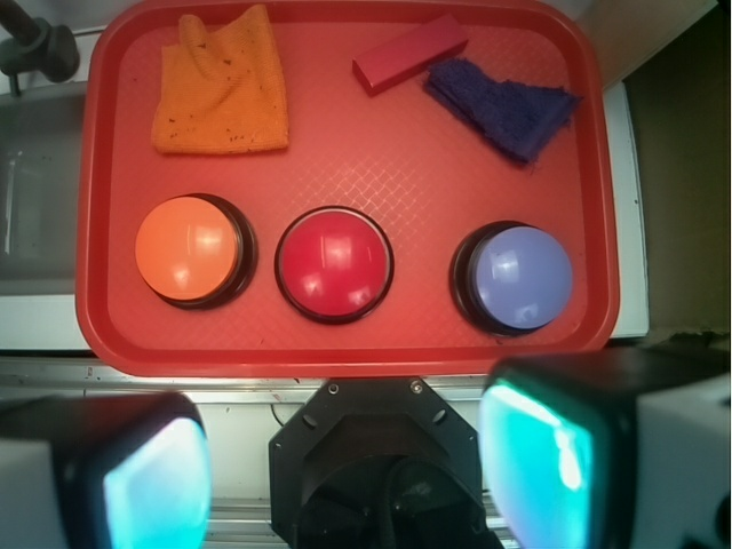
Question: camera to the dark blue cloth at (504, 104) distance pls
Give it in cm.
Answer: 28.3

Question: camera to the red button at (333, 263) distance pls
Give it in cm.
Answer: 25.6

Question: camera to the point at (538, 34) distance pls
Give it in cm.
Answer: 30.5

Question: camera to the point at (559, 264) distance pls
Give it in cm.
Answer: 25.8

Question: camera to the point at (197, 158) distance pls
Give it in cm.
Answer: 28.8

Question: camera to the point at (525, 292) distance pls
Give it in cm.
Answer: 25.3

